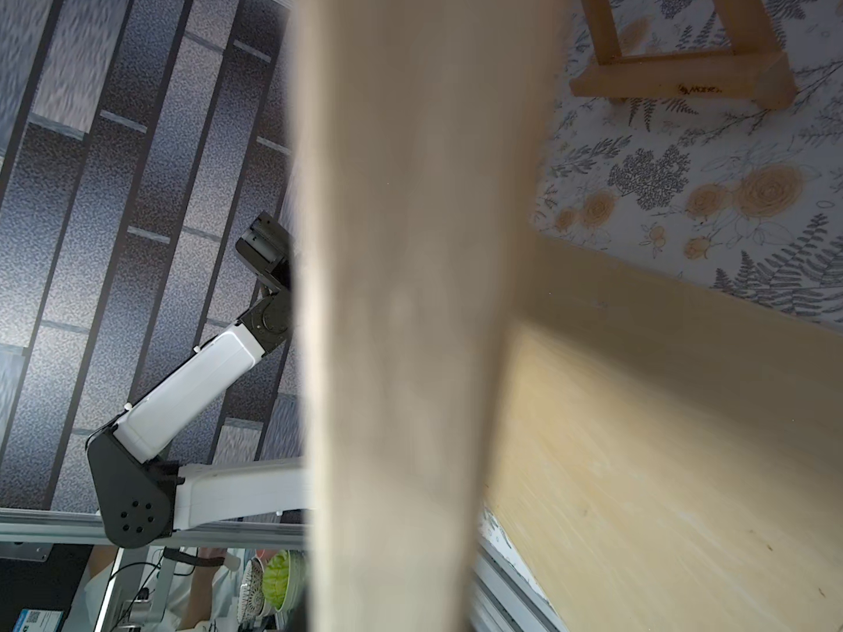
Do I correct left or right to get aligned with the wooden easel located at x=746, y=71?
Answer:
Right.
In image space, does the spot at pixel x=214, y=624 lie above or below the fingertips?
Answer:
Below.
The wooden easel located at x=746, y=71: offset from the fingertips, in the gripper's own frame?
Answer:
271 mm right, then 92 mm up, then 261 mm forward.
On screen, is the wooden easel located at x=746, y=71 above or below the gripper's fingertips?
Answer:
Above.
